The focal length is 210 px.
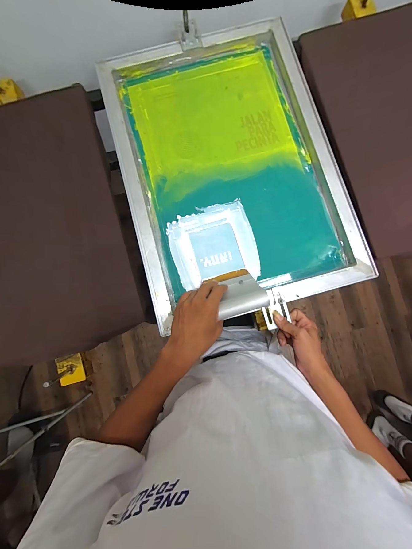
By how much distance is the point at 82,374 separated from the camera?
48.6 cm

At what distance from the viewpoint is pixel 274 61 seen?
52.8 cm

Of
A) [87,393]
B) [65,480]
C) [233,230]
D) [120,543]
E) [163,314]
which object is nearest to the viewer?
[120,543]

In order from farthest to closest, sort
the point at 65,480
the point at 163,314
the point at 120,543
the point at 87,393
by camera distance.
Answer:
the point at 87,393 > the point at 163,314 > the point at 65,480 > the point at 120,543

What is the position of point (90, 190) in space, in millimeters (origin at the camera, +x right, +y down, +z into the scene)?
(-275, -200, 501)

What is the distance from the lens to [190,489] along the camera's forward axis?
0.560 feet

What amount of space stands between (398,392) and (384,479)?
1638mm

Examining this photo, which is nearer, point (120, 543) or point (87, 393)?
point (120, 543)

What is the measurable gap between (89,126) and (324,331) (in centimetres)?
148.6

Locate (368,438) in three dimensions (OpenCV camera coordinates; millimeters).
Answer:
(248, 251, 321)

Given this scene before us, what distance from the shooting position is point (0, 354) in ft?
1.758

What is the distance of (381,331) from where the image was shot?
1.304 metres

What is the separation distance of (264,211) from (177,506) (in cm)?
48.4

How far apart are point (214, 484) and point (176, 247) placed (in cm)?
38.9

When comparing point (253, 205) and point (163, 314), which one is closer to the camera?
point (163, 314)

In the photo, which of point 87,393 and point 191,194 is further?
point 87,393

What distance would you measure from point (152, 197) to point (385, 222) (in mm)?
566

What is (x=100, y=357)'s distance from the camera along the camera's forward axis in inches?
52.46

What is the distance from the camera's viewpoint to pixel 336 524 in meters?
0.143

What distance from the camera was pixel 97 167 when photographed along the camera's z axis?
0.510 m

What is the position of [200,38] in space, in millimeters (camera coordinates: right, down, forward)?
(-12, -576, 512)

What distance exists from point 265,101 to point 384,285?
53.90 inches

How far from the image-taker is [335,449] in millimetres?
193
